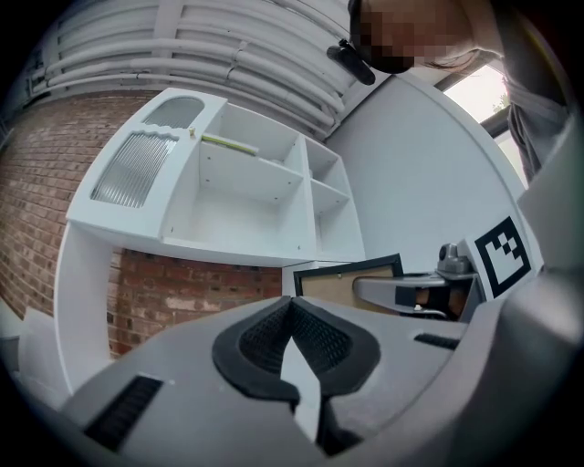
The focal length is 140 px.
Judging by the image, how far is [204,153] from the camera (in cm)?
37.4

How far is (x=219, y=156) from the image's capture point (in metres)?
0.40

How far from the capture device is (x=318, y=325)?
7.4 centimetres

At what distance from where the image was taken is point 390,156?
2.581ft

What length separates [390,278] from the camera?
0.425ft

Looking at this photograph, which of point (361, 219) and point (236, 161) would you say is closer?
point (236, 161)

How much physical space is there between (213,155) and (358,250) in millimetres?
675

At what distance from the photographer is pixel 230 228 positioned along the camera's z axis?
0.55 m

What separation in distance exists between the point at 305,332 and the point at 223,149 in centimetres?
49.8

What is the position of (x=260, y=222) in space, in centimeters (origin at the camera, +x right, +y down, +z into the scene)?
(-14.7, -4.7, 63.0)

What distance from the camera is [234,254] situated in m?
0.33

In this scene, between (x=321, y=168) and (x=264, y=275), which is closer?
(x=264, y=275)

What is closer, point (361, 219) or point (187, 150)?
point (187, 150)

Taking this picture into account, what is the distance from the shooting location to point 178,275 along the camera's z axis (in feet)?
1.45

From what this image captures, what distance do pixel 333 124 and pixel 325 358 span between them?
5.107 ft

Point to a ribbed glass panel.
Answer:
[133,168]

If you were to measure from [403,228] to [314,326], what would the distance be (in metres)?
0.88

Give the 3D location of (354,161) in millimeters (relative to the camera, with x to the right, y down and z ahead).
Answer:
(545, -615, 1068)
